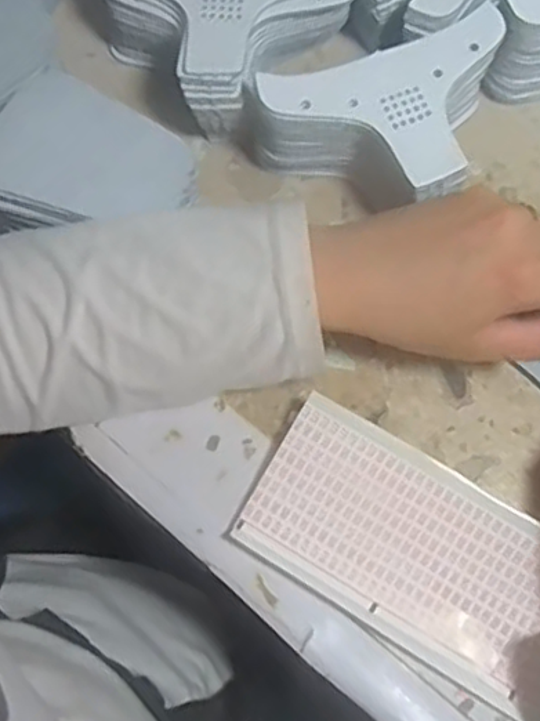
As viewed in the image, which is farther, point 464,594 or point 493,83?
point 493,83

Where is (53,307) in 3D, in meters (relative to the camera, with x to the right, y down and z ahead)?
(-0.089, -0.022, 0.318)

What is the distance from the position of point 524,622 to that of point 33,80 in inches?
13.01

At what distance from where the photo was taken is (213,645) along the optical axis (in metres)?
0.449

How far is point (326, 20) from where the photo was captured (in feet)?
1.246

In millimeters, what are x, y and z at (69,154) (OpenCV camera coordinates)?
(-90, -93, 344)

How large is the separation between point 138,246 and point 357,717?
343mm

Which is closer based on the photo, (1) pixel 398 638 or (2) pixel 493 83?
(1) pixel 398 638

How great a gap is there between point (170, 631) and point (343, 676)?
119mm

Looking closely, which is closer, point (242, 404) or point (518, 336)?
point (518, 336)

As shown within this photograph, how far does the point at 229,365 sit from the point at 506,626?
0.165m

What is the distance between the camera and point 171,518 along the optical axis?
357 millimetres

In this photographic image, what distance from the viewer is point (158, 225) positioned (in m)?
0.325

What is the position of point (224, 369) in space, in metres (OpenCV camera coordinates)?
(-0.019, 0.003, 0.330)

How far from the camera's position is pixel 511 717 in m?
0.334

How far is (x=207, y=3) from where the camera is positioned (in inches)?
14.18

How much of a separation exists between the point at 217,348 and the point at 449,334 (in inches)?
3.80

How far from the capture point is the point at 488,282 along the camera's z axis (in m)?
0.302

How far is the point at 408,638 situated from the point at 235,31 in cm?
28.8

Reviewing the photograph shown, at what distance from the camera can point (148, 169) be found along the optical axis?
13.42 inches

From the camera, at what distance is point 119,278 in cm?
32.1
